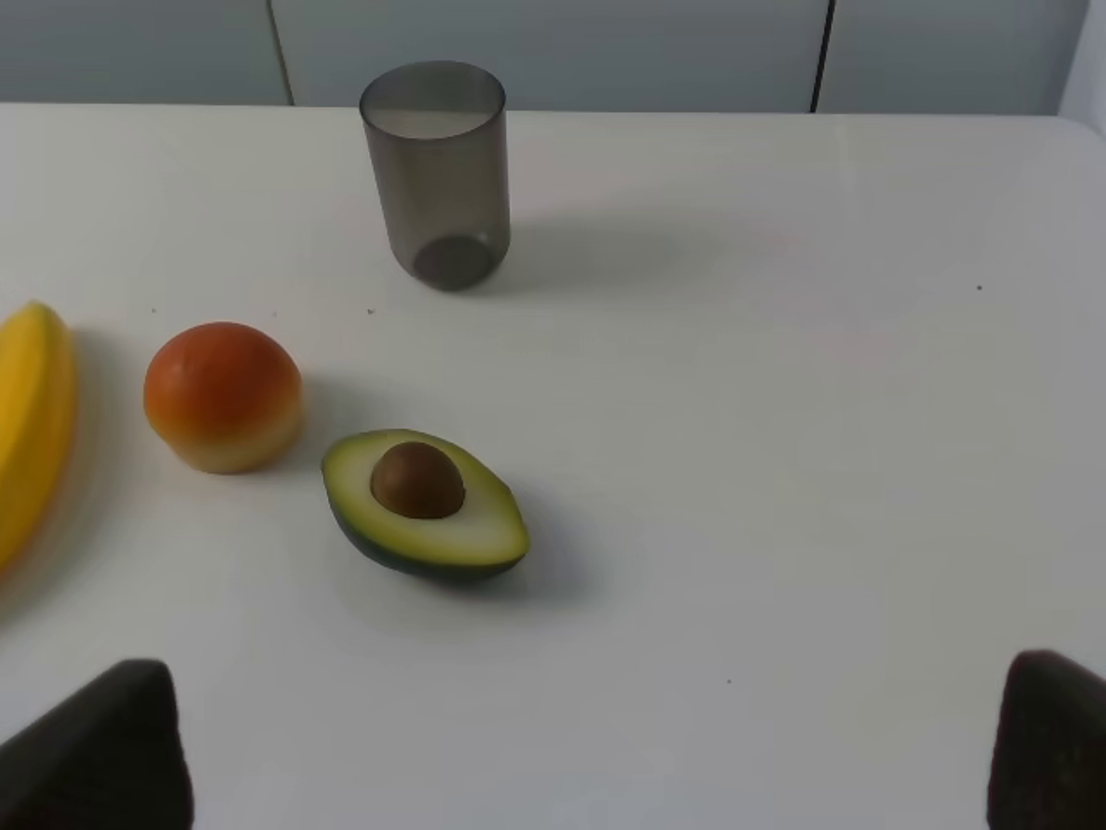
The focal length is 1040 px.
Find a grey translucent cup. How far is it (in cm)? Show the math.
Position in the image: (436, 173)
Endpoints: (431, 63), (439, 289)
Apparent size = sqrt((439 - 431)^2 + (289 - 63)^2) = 226 px
Physical size: about 11.5 cm
Depth = focal length * physical size / apparent size = 1040 * 11.5 / 226 = 52.9 cm
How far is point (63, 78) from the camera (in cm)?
88.7
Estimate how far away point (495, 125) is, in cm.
50.3
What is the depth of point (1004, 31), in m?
0.75
